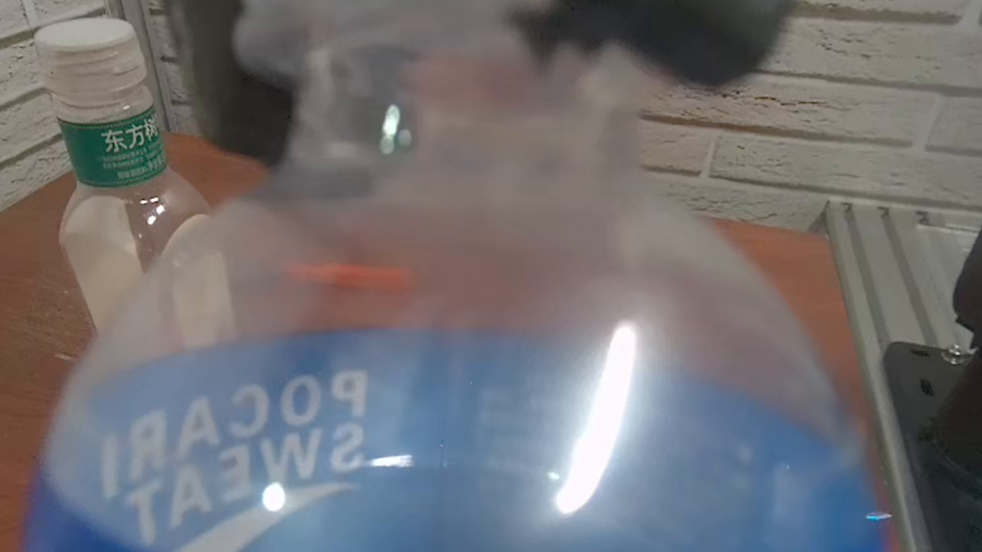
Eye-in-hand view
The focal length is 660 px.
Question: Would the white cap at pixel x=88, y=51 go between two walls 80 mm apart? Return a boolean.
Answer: true

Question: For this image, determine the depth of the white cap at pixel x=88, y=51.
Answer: approximately 268 mm

